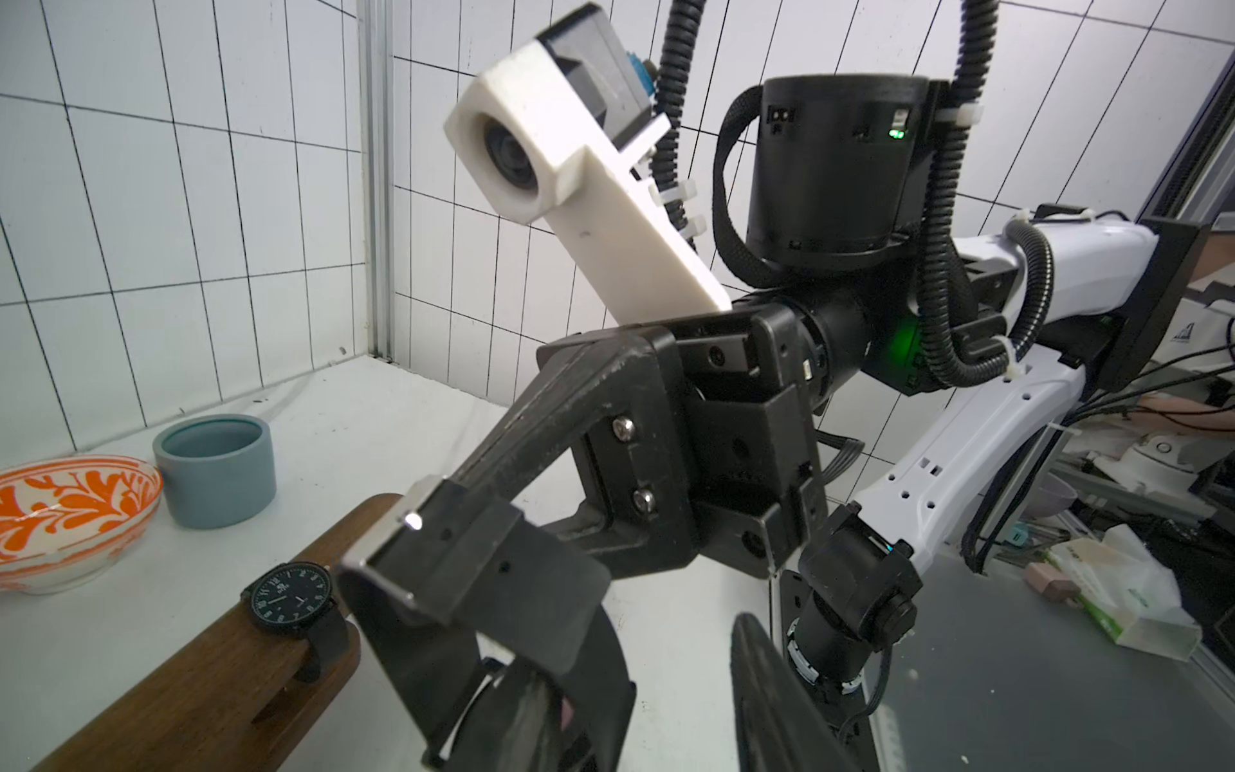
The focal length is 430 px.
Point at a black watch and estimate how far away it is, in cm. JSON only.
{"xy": [289, 599], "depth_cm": 26.1}
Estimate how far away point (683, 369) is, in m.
0.136
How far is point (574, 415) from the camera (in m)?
0.114
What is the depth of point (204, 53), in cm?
46.3
